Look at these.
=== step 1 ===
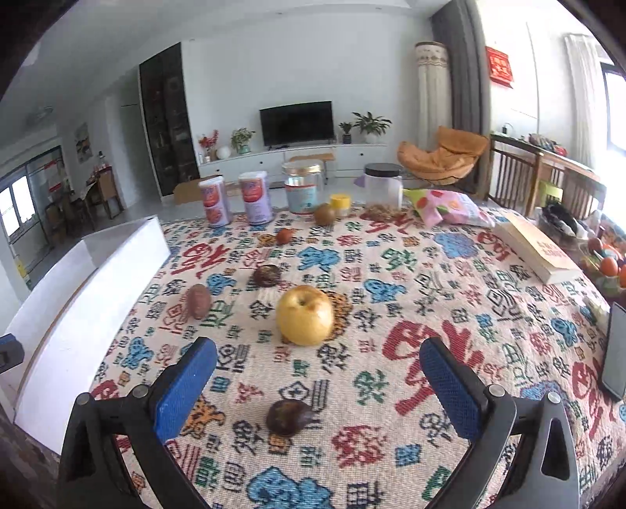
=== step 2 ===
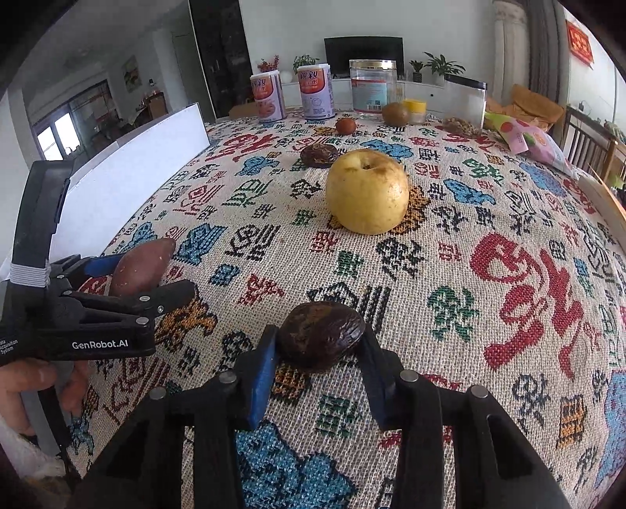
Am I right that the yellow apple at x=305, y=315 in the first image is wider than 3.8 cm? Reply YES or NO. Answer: YES
